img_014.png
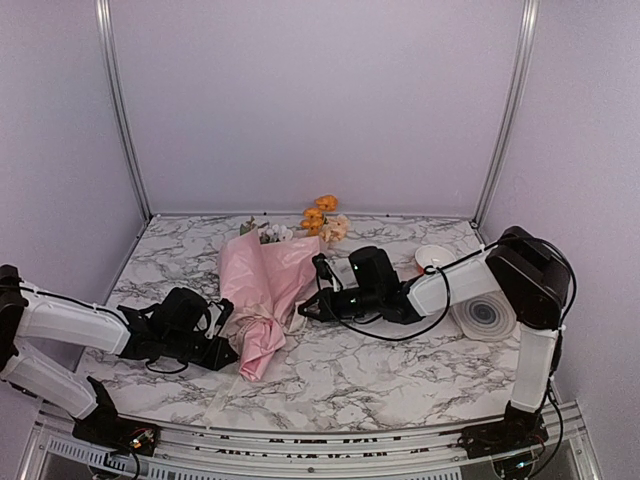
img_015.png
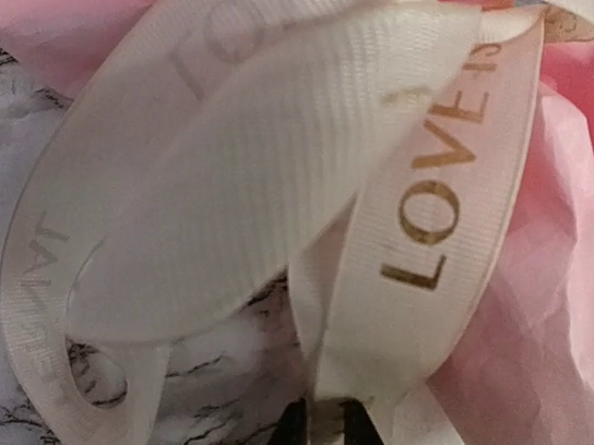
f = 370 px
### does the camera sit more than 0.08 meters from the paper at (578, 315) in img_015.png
no

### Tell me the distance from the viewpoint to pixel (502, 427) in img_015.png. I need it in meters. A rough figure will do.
0.06

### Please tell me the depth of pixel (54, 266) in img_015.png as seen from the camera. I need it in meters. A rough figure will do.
0.07

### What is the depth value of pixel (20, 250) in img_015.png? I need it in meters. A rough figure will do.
0.07

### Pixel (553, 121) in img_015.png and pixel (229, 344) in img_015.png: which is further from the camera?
pixel (229, 344) in img_015.png

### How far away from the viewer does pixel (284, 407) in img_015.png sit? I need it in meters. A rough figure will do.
0.10

